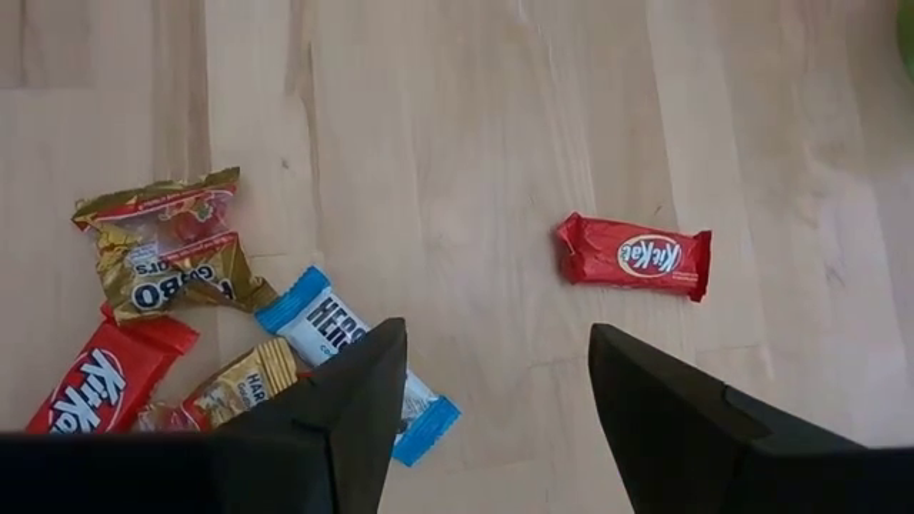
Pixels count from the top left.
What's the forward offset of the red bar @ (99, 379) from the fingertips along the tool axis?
about 5.6 centimetres
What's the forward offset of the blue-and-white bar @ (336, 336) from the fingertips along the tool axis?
about 8.1 centimetres
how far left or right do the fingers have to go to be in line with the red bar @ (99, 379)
left 15.4 centimetres
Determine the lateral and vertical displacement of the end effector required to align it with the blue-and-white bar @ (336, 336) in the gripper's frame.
left 6.5 centimetres, down 4.6 centimetres
